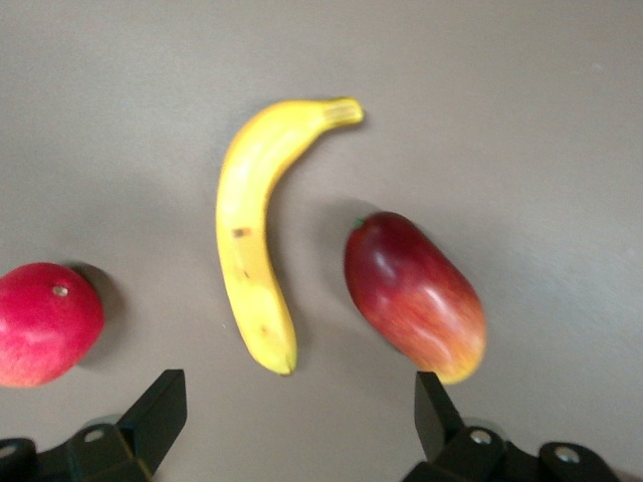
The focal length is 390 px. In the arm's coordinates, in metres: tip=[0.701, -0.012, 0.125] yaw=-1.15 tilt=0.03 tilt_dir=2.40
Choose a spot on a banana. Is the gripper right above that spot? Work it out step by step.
Banana: at (252, 231)
Going straight down, the gripper lands at: (316, 312)
Gap right in the picture ≈ -0.037 m
Gap up in the picture ≈ 0.062 m
Picture right, in the arm's axes = (cos(yaw), sin(yaw)) = (cos(-1.15), sin(-1.15)) = (0.408, -0.913)
Picture up, in the arm's axes = (-sin(yaw), cos(yaw)) = (0.913, 0.408)
Move = gap right × picture right + gap up × picture up = -0.037 × (0.408, -0.913) + 0.062 × (0.913, 0.408) = (0.042, 0.059) m
New position = tip + move = (0.701, -0.012) + (0.042, 0.059) = (0.743, 0.047) m
Length of the move = √(0.042² + 0.059²) = 0.072 m
Lined up (within 0.02 m)? 0.072 ≥ 0.02, so no
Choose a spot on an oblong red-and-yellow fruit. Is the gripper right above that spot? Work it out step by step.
Oblong red-and-yellow fruit: at (414, 293)
Going straight down, the gripper lands at: (316, 312)
Gap right in the picture ≈ 0.061 m
Gap up in the picture ≈ 0.026 m
Picture right, in the arm's axes = (cos(yaw), sin(yaw)) = (cos(-1.15), sin(-1.15)) = (0.408, -0.913)
Picture up, in the arm's axes = (-sin(yaw), cos(yaw)) = (0.913, 0.408)
Move = gap right × picture right + gap up × picture up = 0.061 × (0.408, -0.913) + 0.026 × (0.913, 0.408) = (0.049, -0.045) m
New position = tip + move = (0.701, -0.012) + (0.049, -0.045) = (0.750, -0.057) m
Length of the move = √(0.049² + (-0.045)²) = 0.067 m
Lined up (within 0.02 m)? 0.067 ≥ 0.02, so no
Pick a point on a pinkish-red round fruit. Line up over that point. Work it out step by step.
Pinkish-red round fruit: at (45, 323)
Going straight down, the gripper lands at: (316, 312)
Gap right in the picture ≈ -0.161 m
Gap up in the picture ≈ 0.011 m (measured in the arm's xy plane; from this camera angle, the point appears below the landing spot)
Picture right, in the arm's axes = (cos(yaw), sin(yaw)) = (cos(-1.15), sin(-1.15)) = (0.408, -0.913)
Picture up, in the arm's axes = (-sin(yaw), cos(yaw)) = (0.913, 0.408)
Move = gap right × picture right + gap up × picture up = -0.161 × (0.408, -0.913) + 0.011 × (0.913, 0.408) = (-0.056, 0.151) m
New position = tip + move = (0.701, -0.012) + (-0.056, 0.151) = (0.645, 0.139) m
Length of the move = √((-0.056)² + 0.151²) = 0.161 m
Lined up already (within 0.02 m)? 0.161 ≥ 0.02, so no
